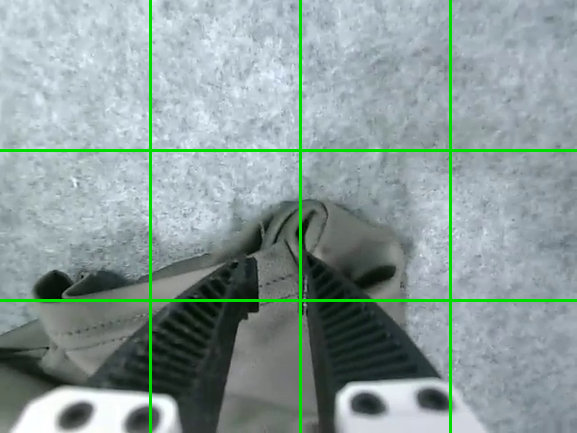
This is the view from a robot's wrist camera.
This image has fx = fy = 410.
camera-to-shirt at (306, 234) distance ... 14.2 cm
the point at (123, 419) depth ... 7.2 cm
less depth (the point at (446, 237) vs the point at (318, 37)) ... The point at (318, 37)
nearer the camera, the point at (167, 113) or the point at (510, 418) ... The point at (167, 113)
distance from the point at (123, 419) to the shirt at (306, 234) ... 8.4 cm
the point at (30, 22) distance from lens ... 13.8 cm
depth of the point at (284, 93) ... 14.0 cm
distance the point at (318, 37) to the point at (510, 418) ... 18.1 cm
